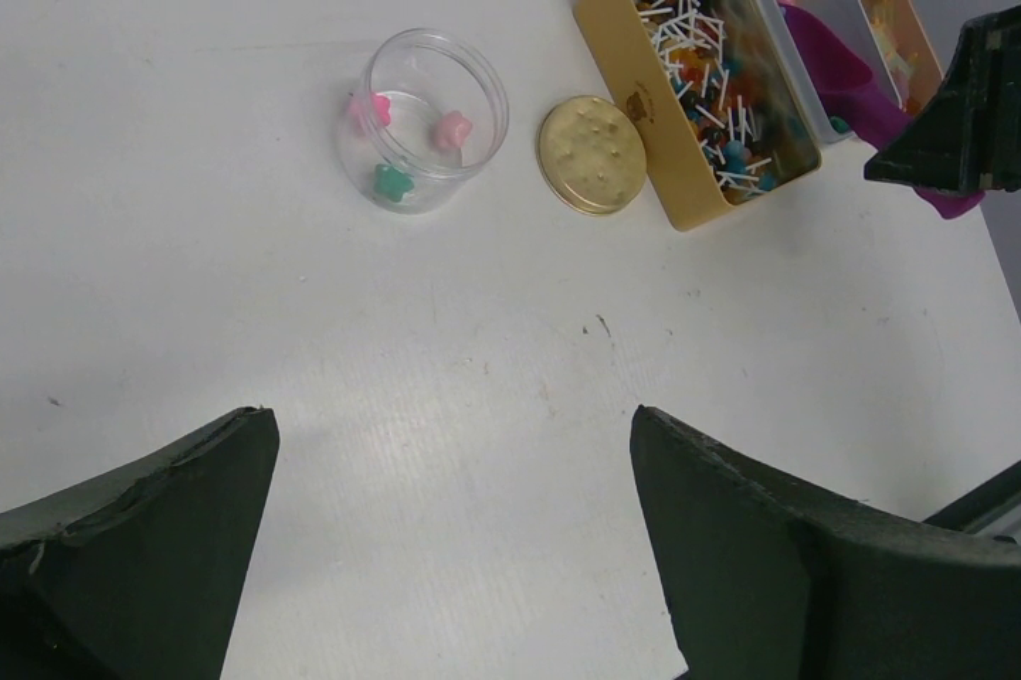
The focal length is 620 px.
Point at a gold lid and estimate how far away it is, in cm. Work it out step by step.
Location: (587, 149)
Opposite edges: (549, 113), (634, 197)
Apparent span = √((634 − 549)² + (197 − 113)²) = 120 px
Actual span ≈ 8.2 cm
Depth = focal length × actual span ÷ apparent span = 620 × 8.2 ÷ 120 = 42.4 cm
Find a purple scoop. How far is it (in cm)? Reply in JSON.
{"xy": [855, 99], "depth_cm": 43.9}
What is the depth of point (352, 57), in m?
0.375
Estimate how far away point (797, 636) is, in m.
0.075
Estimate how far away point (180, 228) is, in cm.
32.4
